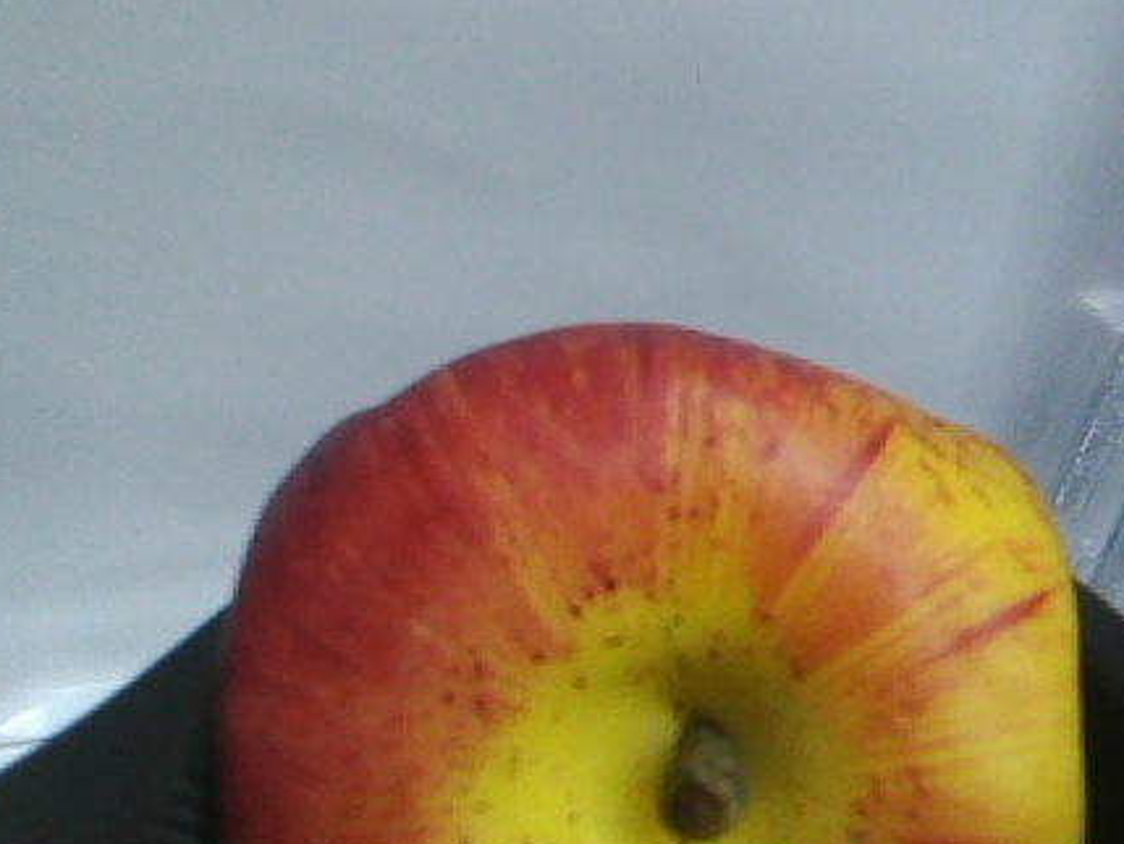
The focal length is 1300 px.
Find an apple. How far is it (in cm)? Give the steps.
Position in the image: (648, 672)
Endpoints: (224, 665), (1075, 665)
Size in the image = 1075 - 224 = 851 px
Real size ~ 5.6 cm
Distance from the camera = focal length * real size / size in the image = 1300 * 5.6 / 851 = 8.6 cm
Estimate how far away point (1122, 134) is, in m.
0.247
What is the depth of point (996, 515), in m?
0.089
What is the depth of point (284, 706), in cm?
7.8
